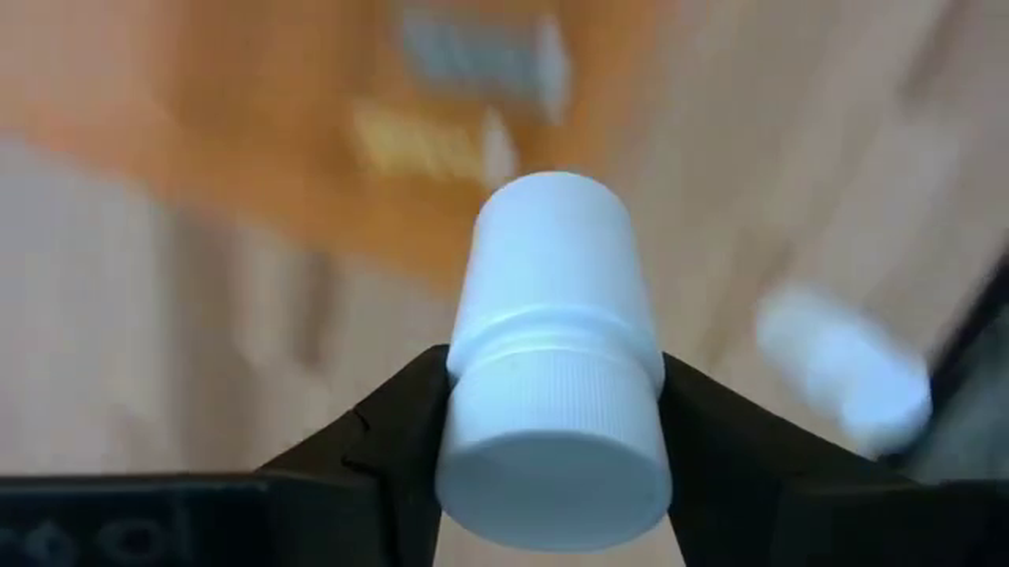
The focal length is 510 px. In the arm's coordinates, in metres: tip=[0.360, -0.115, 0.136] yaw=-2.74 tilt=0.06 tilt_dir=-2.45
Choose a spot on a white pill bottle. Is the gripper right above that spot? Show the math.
White pill bottle: pixel (551, 315)
Spot straight below the gripper: (555, 377)
Gap right in the image ≈ -0.003 m
Gap up in the image ≈ 0.022 m
Image right, in the arm's axes = (cos(yaw), sin(yaw)) = (cos(-2.74), sin(-2.74)) = (-0.920, -0.391)
Image up, in the arm's axes = (-sin(yaw), cos(yaw)) = (0.391, -0.920)
Move = gap right × image right + gap up × image up = -0.003 × (-0.920, -0.391) + 0.022 × (0.391, -0.920) = (0.011, -0.019) m
New position = tip + move = (0.360, -0.115) + (0.011, -0.019) = (0.371, -0.134) m
Length of the move = √(0.011² + (-0.019)²) = 0.022 m
Lined up (within 0.02 m)? 0.022 ≥ 0.02, so no
